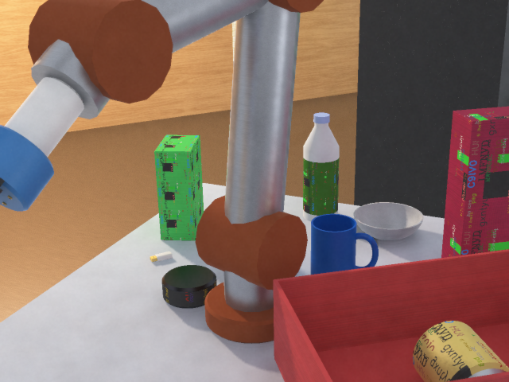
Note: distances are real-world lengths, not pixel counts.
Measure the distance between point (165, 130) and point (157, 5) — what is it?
3.33 meters

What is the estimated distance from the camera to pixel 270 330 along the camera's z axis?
3.343 feet

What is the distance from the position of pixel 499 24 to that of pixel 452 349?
1.42 meters

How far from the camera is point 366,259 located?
4.131 feet

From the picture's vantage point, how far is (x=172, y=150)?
4.225 ft

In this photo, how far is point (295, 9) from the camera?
90.7 centimetres

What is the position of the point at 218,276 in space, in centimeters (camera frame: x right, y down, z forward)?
(-6.0, 14.2, 121.4)

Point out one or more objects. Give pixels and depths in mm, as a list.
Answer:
- bottle [320, 170]: 1370 mm
- bowl [388, 220]: 1390 mm

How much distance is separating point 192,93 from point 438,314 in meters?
3.49

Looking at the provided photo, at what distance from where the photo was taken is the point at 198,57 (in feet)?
14.15

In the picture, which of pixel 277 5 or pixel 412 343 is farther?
pixel 412 343

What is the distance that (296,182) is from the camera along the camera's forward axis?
3.31 m

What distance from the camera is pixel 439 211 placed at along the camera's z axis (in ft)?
7.54

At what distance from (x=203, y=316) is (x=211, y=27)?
447 mm

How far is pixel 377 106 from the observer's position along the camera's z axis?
7.436 ft

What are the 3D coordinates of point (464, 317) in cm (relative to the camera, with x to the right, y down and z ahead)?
(29.7, 17.9, 103.5)

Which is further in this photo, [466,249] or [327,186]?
[327,186]

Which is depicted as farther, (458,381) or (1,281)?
(1,281)
